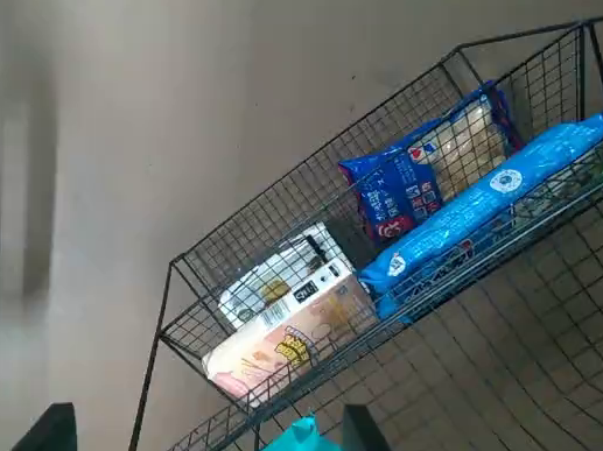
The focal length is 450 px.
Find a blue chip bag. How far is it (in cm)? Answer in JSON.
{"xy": [563, 143], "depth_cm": 34.8}
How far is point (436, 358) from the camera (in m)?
0.58
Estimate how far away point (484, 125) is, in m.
0.49
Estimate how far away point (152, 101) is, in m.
0.58
